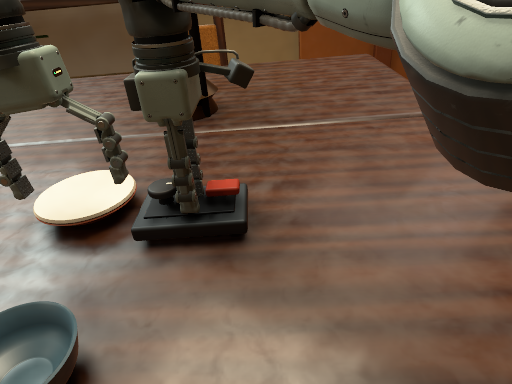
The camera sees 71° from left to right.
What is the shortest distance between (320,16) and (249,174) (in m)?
0.436

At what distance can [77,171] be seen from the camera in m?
0.673

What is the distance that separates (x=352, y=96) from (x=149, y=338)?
0.784m

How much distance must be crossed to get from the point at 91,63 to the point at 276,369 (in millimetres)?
3100

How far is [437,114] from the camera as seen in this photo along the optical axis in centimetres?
11.5

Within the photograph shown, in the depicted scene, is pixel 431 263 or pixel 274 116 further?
pixel 274 116

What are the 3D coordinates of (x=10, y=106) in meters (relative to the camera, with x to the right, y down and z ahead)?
(-0.256, -0.089, 0.372)

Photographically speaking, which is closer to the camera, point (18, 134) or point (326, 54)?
point (18, 134)

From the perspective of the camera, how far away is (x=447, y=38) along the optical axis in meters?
0.095

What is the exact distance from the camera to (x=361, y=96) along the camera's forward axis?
920 millimetres

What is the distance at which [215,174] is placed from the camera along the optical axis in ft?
2.038

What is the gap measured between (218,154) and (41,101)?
0.357 meters

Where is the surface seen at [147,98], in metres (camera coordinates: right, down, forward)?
(-0.111, -0.096, 0.364)

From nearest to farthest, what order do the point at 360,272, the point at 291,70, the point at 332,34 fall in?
the point at 360,272 → the point at 291,70 → the point at 332,34

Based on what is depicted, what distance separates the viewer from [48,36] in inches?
102.89

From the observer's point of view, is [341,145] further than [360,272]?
Yes

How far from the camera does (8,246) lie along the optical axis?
0.487m

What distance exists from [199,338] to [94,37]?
2.998 m

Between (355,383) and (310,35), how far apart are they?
2.679 metres

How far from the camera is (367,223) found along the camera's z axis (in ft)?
1.552

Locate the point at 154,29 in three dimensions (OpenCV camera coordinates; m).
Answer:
(-0.097, -0.155, 0.338)

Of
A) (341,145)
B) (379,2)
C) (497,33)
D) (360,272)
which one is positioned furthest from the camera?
(341,145)

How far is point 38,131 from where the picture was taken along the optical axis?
0.885 metres
